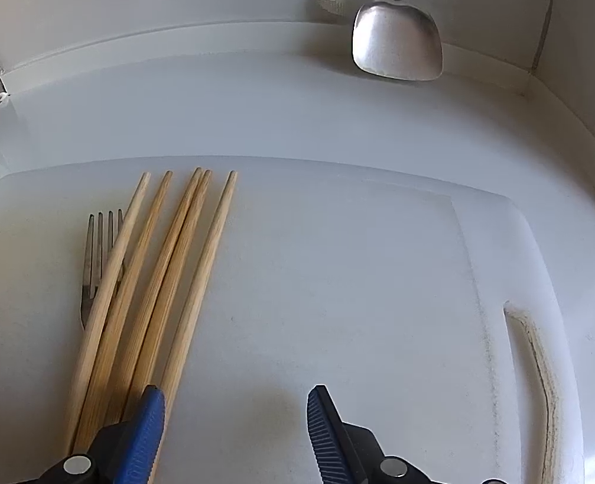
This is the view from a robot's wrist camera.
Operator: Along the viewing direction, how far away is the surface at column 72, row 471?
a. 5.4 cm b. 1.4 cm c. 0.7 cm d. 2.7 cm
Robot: a
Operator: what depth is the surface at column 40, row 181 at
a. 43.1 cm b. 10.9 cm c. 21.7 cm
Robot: c
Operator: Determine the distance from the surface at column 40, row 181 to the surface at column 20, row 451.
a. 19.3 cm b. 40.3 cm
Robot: a
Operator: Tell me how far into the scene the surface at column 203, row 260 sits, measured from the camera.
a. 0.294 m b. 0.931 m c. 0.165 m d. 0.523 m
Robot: c
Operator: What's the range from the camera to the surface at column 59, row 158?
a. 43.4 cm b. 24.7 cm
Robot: b
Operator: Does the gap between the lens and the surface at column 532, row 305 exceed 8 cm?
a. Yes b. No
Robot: a
